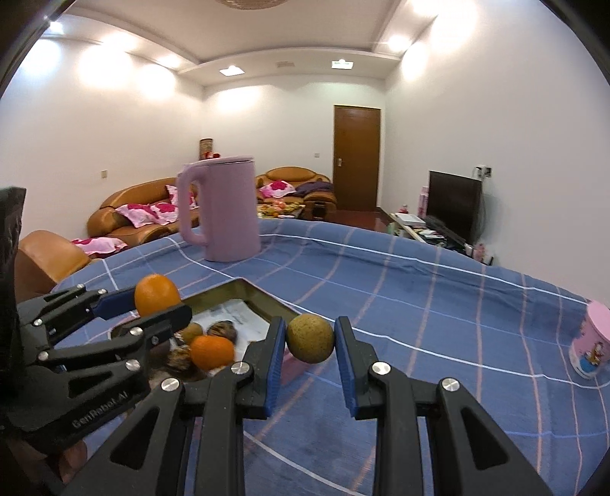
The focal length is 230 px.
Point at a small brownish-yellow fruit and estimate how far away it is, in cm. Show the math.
Pixel: (310, 338)
Opposite edges: (310, 313), (310, 364)
Apparent size = 364 - 313 = 51 px
Real size: about 2.6 cm
Distance = focal length * real size / apparent size = 230 * 2.6 / 51 = 11.7 cm
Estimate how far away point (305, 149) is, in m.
3.953
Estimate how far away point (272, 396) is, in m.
0.073
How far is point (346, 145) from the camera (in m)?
3.892
